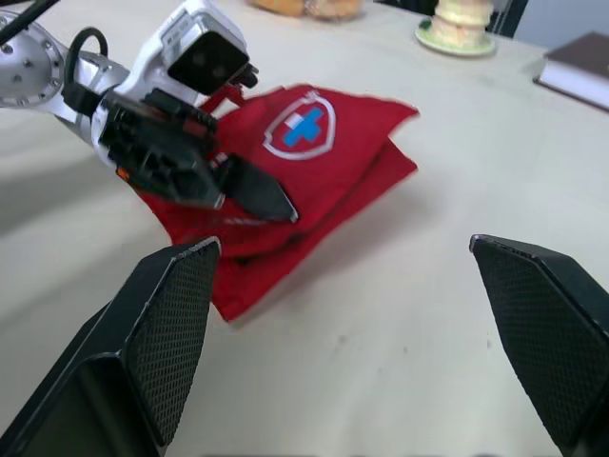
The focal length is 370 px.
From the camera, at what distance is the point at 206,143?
0.238 metres

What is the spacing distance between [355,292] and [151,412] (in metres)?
0.198

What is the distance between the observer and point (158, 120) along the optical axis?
20.4 cm

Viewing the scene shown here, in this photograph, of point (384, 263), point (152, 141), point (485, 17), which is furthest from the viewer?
point (485, 17)

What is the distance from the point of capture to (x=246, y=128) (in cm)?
27.9

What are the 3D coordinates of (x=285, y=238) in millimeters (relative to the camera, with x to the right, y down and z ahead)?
(-12, 5, 228)

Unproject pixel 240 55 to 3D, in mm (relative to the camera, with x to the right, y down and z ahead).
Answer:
(-39, -105, 223)

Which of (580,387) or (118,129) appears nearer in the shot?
(580,387)

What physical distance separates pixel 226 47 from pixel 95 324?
0.194 m

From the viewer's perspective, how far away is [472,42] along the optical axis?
1.772 ft

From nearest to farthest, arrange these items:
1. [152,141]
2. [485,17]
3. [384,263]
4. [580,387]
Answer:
[580,387], [152,141], [384,263], [485,17]

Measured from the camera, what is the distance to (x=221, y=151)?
27.1cm

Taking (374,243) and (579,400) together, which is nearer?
(579,400)

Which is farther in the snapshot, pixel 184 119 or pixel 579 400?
pixel 184 119

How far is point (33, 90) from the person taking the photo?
252mm

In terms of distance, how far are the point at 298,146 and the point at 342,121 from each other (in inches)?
1.37

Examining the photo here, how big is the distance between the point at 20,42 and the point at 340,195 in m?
0.229

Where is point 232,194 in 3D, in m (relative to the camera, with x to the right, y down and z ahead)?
(-0.047, -0.022, 0.239)

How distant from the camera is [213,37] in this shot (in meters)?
0.207

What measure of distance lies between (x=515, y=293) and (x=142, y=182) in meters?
0.185

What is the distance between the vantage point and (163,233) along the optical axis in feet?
0.925

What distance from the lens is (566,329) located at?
0.214 ft

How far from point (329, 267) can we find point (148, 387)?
0.679ft
